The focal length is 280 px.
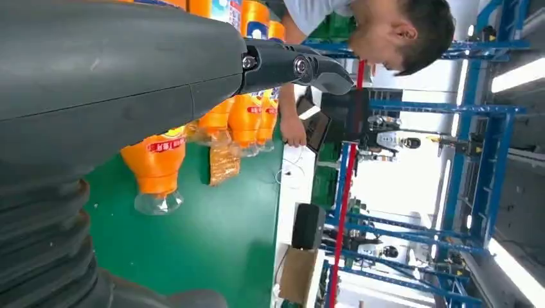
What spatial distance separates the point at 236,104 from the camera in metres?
0.54

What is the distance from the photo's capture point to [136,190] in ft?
1.32

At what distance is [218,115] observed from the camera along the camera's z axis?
0.46 meters

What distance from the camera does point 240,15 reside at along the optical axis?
19.68 inches
